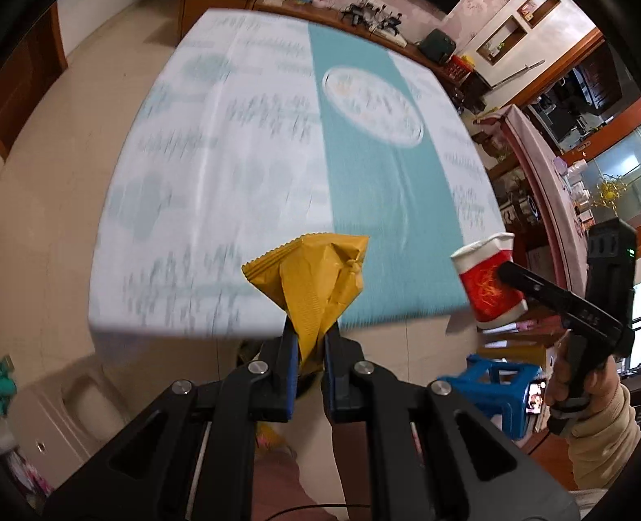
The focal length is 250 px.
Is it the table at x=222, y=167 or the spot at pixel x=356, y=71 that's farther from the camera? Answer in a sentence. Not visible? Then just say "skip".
It's the spot at pixel x=356, y=71.

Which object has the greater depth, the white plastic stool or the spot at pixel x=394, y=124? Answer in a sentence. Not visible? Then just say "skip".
skip

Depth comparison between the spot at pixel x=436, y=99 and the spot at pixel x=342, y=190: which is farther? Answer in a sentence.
The spot at pixel x=436, y=99 lies farther out.

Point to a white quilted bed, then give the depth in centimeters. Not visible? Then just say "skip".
skip

